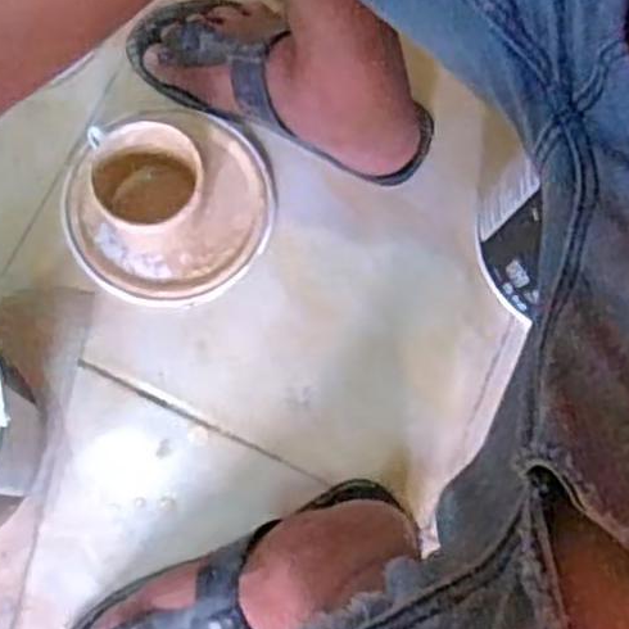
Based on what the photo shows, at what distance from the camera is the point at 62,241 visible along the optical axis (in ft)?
2.355

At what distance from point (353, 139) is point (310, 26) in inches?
4.73

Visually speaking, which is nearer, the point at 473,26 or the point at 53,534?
the point at 473,26

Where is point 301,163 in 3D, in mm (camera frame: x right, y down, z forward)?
(-13, -133, 757)

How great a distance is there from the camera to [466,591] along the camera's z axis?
0.899 ft

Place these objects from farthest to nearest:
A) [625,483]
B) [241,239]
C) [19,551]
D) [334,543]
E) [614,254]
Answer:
[241,239], [19,551], [334,543], [614,254], [625,483]

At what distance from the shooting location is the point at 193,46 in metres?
0.717

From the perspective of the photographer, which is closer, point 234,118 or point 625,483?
point 625,483

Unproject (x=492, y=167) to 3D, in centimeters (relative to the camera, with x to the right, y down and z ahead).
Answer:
(15.2, -13.0, 78.1)

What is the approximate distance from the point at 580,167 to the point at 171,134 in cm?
33.3

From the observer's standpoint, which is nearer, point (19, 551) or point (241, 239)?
point (19, 551)

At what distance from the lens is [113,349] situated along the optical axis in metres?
0.697

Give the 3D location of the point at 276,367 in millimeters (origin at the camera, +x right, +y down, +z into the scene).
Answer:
(-33, 43, 716)

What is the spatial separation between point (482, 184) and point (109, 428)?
15.17 inches

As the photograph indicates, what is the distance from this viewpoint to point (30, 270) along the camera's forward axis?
2.327 feet

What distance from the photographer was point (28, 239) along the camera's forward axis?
716mm

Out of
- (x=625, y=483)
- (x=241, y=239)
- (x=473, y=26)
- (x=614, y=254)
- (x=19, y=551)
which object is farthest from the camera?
(x=241, y=239)

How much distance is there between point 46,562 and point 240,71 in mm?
419

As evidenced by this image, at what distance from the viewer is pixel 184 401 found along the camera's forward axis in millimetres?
701

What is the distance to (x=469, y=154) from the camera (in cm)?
77.7

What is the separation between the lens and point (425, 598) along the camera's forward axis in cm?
27.8

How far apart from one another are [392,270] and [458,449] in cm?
15.8

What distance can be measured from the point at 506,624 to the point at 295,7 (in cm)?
46.2
